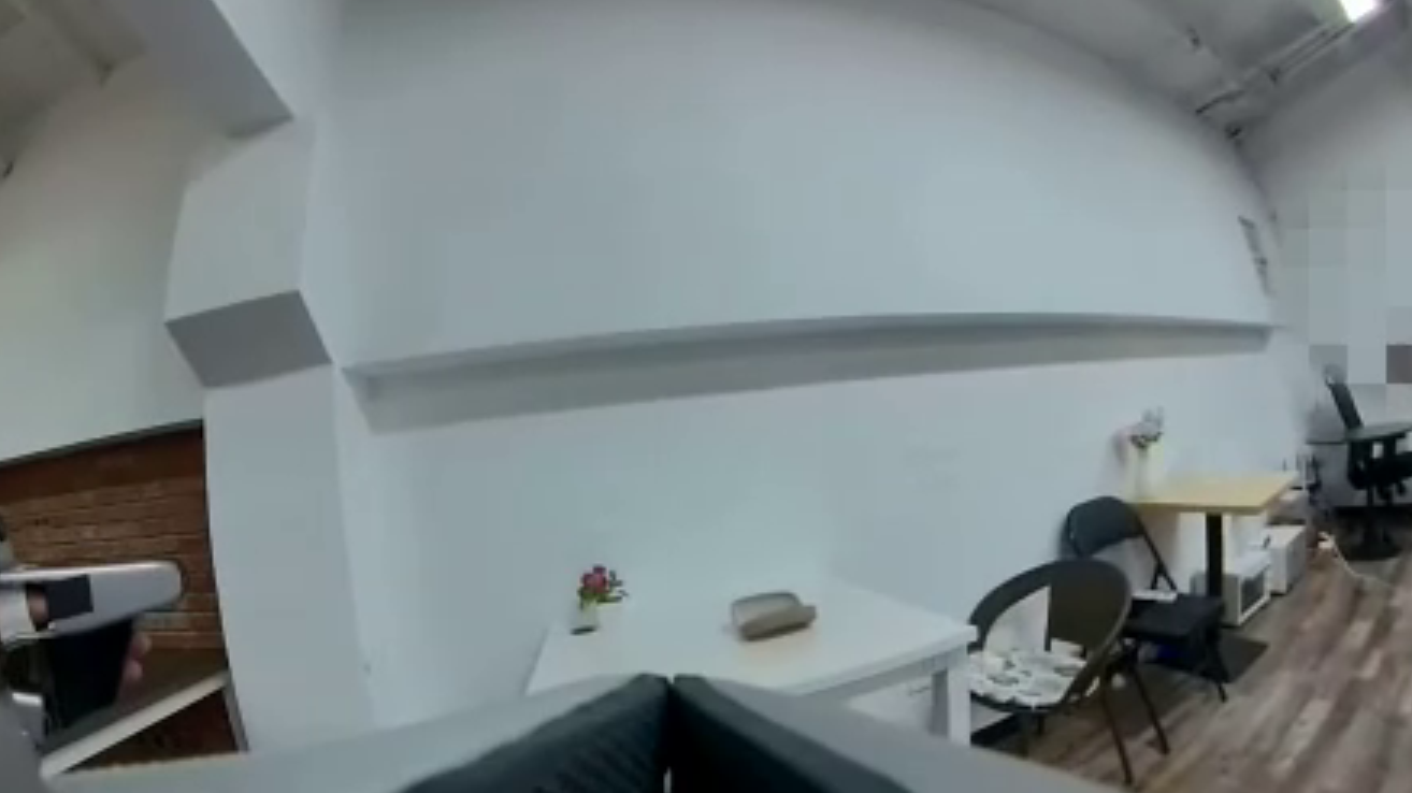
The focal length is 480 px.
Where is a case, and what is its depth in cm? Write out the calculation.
Pixel: (765, 620)
Edge pixels: (729, 621), (812, 609)
Apparent span = √((812 - 729)² + (621 - 609)²) = 84 px
Actual span ≈ 17.2 cm
Depth = focal length × actual span / apparent span = 480 × 17.2 / 84 = 98.3 cm
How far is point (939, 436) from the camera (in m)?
1.468
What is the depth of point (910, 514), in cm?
142.3
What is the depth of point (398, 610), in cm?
118.2
